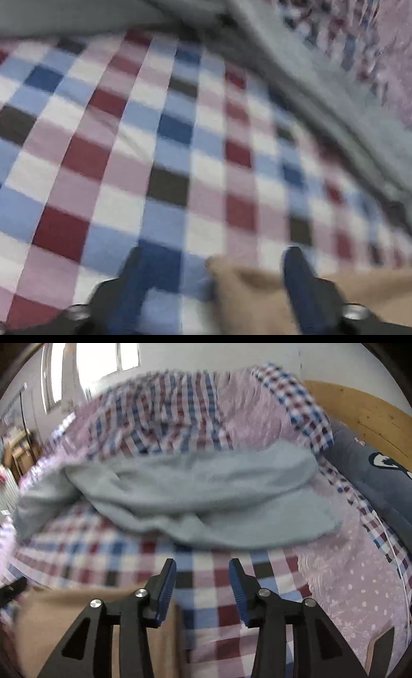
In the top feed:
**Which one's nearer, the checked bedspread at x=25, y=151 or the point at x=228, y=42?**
Should be the checked bedspread at x=25, y=151.

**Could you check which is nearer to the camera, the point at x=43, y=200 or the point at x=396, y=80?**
The closer one is the point at x=43, y=200.

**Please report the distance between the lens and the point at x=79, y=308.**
Close to 7.6cm.

